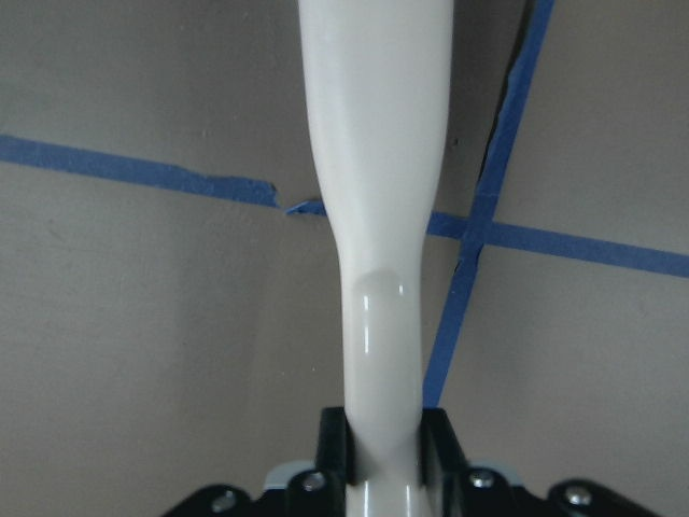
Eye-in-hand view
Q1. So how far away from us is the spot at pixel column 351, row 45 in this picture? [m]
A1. 0.130

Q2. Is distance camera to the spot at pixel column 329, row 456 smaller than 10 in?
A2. yes

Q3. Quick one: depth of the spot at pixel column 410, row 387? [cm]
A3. 14.3

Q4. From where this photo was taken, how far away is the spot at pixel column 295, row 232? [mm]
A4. 204

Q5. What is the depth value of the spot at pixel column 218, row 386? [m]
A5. 0.228

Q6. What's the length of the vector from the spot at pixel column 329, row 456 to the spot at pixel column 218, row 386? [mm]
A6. 114

